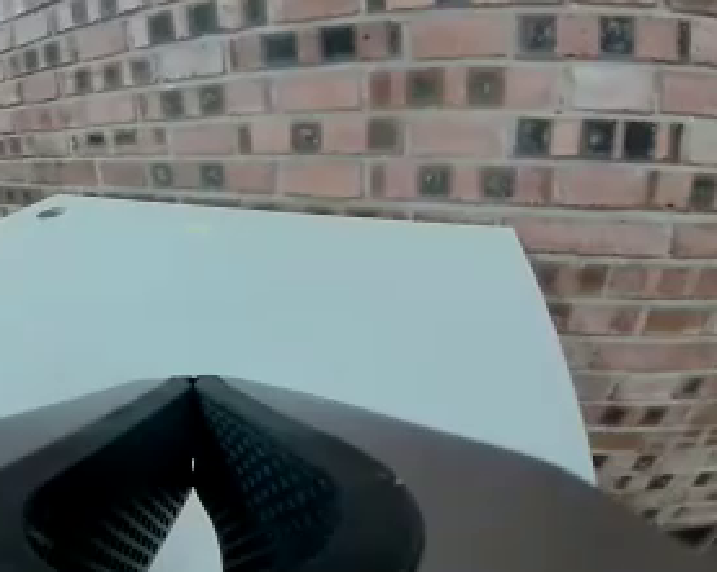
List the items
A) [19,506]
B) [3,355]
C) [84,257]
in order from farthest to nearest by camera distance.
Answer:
1. [84,257]
2. [3,355]
3. [19,506]

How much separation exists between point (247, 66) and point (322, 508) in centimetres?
53.1

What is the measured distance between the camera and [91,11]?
1.374 ft

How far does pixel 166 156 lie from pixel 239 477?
586mm

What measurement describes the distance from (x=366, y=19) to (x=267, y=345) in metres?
0.392

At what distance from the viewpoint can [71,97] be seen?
50.4cm

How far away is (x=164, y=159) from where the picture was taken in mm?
550

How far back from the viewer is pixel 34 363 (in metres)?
0.254

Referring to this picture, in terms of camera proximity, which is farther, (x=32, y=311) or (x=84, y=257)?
(x=84, y=257)

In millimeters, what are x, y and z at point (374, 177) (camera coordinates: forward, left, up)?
(527, -25, 142)

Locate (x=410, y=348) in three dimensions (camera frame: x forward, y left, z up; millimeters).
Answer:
(329, -41, -48)

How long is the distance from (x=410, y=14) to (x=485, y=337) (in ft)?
1.185

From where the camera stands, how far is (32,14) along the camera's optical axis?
0.417 metres

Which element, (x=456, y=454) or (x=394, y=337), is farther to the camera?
(x=394, y=337)

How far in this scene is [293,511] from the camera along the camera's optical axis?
0.264ft

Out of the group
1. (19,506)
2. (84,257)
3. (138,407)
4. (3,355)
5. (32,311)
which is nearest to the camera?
(19,506)

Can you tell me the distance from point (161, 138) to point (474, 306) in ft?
1.644

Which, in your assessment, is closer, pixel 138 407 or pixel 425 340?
pixel 138 407

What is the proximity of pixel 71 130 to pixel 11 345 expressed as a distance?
49.7cm

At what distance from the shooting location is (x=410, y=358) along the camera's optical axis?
319 millimetres

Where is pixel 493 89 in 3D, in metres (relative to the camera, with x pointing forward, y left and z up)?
(0.452, -0.174, 0.221)

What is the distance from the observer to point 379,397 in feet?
0.934

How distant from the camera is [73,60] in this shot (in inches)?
18.34
